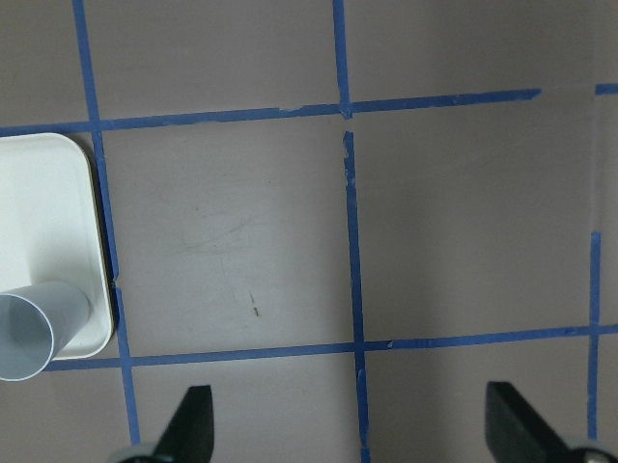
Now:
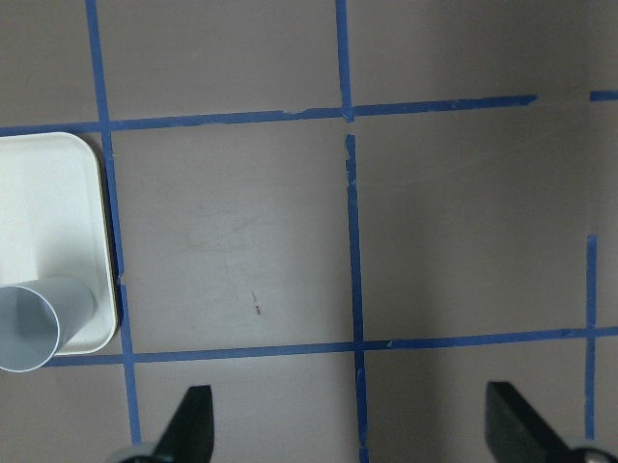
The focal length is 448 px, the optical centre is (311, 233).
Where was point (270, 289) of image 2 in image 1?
[269, 291]
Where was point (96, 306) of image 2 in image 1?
[91, 310]
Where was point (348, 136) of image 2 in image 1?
[346, 133]
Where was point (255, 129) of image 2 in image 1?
[250, 127]
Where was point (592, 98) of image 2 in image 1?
[597, 91]
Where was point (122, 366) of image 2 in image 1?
[119, 369]
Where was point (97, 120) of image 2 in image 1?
[87, 119]
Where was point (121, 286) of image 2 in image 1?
[116, 290]
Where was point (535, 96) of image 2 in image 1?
[539, 90]
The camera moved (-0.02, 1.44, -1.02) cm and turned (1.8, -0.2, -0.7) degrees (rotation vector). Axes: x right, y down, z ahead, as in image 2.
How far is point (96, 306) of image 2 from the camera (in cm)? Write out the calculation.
In image 1: (91, 310)
Lens distortion: small
Corrected for the turn = (91, 310) rotated by (-1.8, 0.2, 0.7) degrees = (91, 322)
Shift in y = 322 - 306 = 16 px
Pixels from centre = 322 - 233 = 89 px
Depth = (focal length * move down - pixels from centre * move ahead) / shift = (448 * 1.44 - 89 * (-1.02)) / 16 = (645.12 - (-90.78)) / 16 = 735.9 / 16 = 46.0 cm
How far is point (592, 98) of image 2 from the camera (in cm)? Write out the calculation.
In image 1: (597, 91)
Lens distortion: small
Corrected for the turn = (597, 91) rotated by (-1.8, 0.2, 0.7) degrees = (598, 110)
Shift in y = 110 - 98 = 12 px
Pixels from centre = 110 - 233 = -123 px
Depth = (focal length * move down - pixels from centre * move ahead) / shift = (448 * 1.44 - (-123) * (-1.02)) / 12 = (645.12 - 125.46) / 12 = 519.66 / 12 = 43.3 cm
